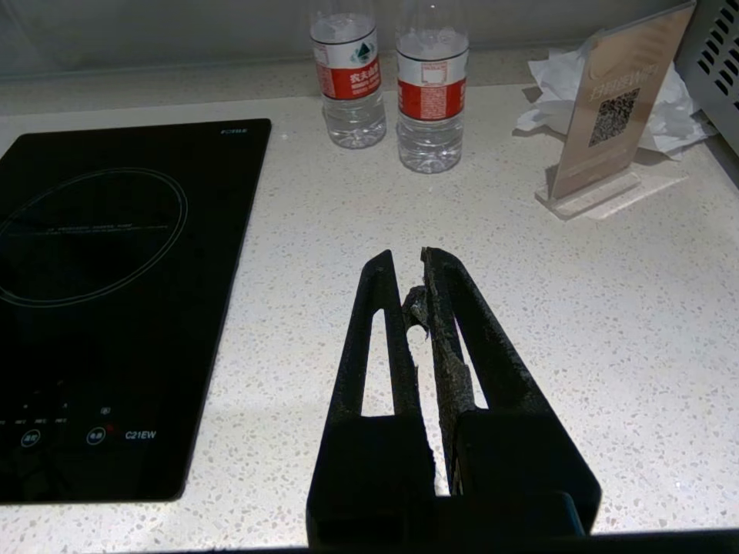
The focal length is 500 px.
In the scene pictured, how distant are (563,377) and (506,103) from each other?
14.03 inches

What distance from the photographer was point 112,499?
316 mm

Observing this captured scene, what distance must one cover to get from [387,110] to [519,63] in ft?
0.558

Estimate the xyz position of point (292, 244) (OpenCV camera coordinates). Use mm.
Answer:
(-70, -29, 454)

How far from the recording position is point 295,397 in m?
0.355

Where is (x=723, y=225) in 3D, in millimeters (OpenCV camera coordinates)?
(311, -46, 427)

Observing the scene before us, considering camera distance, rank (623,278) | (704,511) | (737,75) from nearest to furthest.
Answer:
(704,511), (623,278), (737,75)

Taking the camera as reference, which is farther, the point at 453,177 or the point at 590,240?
the point at 453,177

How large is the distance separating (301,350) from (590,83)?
0.295 metres

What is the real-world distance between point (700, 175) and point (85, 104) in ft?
2.317

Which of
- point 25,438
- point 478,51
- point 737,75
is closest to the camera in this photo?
point 25,438

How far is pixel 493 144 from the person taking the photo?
52.7 centimetres

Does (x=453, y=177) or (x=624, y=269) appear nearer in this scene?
(x=624, y=269)

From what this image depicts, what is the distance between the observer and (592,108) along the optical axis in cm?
38.6

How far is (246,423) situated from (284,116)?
1.266 feet

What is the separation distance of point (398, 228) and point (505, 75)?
0.281 meters

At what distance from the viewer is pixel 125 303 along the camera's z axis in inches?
16.53

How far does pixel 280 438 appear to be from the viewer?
0.337 m

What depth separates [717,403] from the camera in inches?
12.86

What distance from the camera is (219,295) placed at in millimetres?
418

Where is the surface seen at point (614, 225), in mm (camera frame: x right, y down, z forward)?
(218, -45, 436)

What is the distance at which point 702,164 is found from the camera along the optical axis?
18.77 inches

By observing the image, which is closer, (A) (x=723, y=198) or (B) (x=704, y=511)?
(B) (x=704, y=511)
